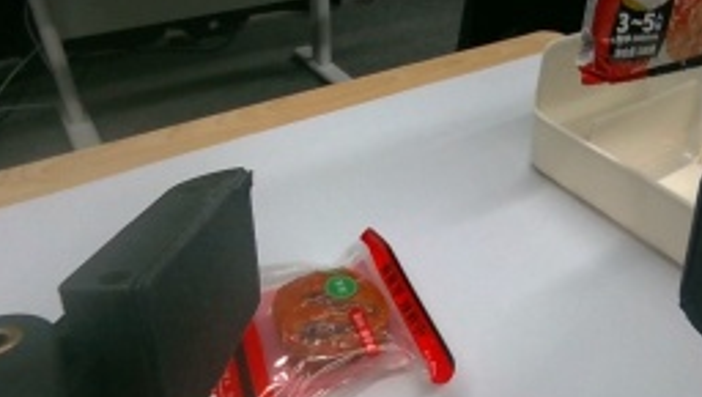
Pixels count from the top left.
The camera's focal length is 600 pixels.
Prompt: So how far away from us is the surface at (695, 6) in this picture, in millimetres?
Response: 321 mm

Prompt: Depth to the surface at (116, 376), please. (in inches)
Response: 2.9 in

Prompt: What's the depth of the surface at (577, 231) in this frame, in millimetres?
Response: 387 mm

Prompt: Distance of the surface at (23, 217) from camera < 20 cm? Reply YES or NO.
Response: NO

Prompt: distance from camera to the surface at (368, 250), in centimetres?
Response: 35.8 cm

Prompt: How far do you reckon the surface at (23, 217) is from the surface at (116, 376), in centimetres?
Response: 37.2 cm

